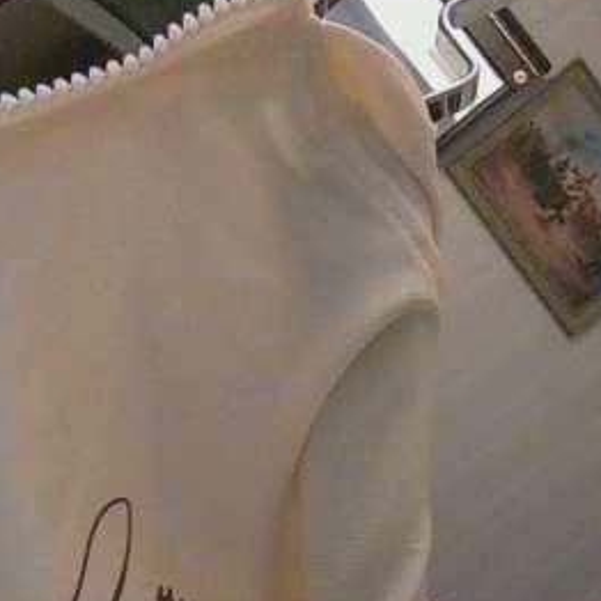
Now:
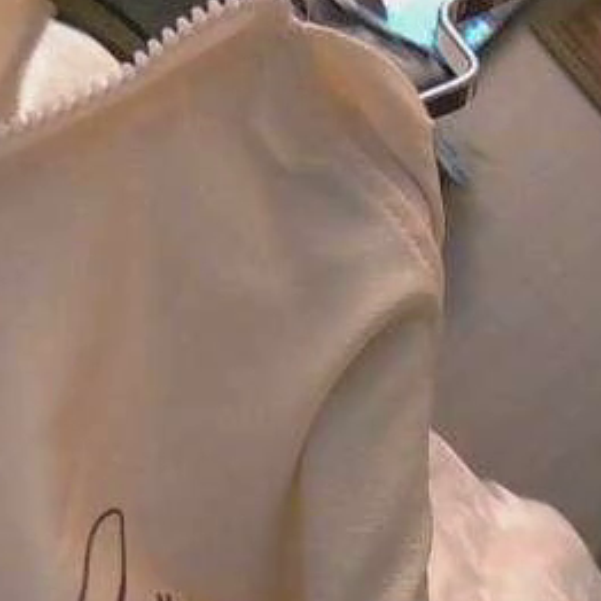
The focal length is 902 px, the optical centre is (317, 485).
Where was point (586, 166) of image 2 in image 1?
[488, 297]
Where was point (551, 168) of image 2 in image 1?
[457, 296]
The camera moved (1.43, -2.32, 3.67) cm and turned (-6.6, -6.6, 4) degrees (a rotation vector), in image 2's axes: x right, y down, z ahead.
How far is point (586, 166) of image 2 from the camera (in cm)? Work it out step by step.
In image 1: (488, 297)
Lens distortion: small
With the camera's turn undone = (488, 297) rotated by (6.6, 6.6, -4) degrees = (588, 162)
Shift in y = 162 - 166 = -4 px, too small to triangulate
Depth ≈ 323.1 cm
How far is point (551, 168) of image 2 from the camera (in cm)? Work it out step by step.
In image 1: (457, 296)
Lens distortion: small
With the camera's turn undone = (457, 296) rotated by (6.6, 6.6, -4) degrees = (554, 164)
Shift in y = 164 - 168 = -4 px, too small to triangulate
Depth ≈ 325.5 cm
